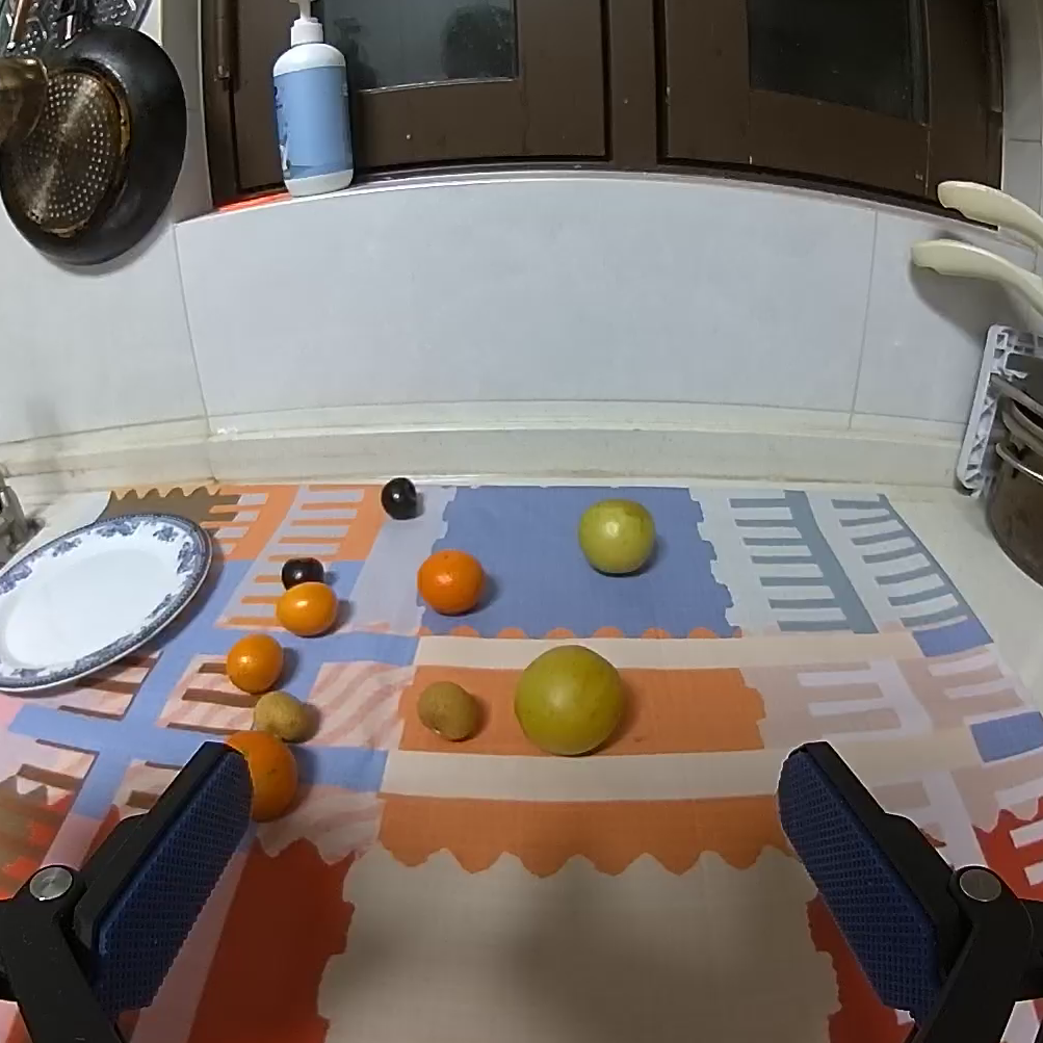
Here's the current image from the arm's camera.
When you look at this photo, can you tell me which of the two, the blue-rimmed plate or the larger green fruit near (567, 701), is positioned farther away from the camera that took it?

blue-rimmed plate

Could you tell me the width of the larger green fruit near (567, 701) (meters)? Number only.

0.048

